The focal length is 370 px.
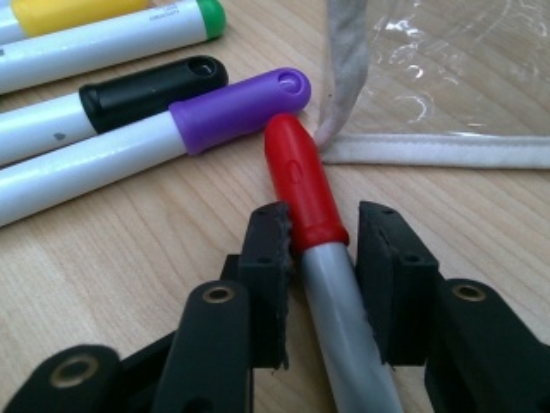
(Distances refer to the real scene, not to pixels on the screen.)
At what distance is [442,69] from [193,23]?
9.7cm

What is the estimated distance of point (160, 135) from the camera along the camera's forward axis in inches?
4.72

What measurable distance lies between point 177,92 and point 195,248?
0.177 ft

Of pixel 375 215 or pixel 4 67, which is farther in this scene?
pixel 4 67

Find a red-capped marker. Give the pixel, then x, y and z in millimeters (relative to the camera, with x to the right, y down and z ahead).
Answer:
(306,193), at (8, -3, 91)

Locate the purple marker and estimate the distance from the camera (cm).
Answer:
[239,107], 12.4 cm

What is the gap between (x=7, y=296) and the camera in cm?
10.9

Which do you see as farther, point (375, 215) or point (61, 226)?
point (61, 226)

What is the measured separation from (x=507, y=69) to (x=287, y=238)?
127mm

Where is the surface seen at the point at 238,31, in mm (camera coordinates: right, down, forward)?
(-15, -72, 155)

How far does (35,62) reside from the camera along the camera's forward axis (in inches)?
5.14

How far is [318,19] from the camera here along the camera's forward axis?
0.518ft

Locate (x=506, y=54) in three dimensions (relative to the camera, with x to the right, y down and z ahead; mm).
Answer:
(95, -63, 149)

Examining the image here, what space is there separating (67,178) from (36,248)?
0.023 metres

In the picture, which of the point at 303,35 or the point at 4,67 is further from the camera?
the point at 303,35

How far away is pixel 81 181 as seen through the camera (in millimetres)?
117

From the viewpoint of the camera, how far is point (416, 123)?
133 mm

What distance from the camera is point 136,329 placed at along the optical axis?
0.105 meters

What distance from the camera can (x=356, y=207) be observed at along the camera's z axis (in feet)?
0.395
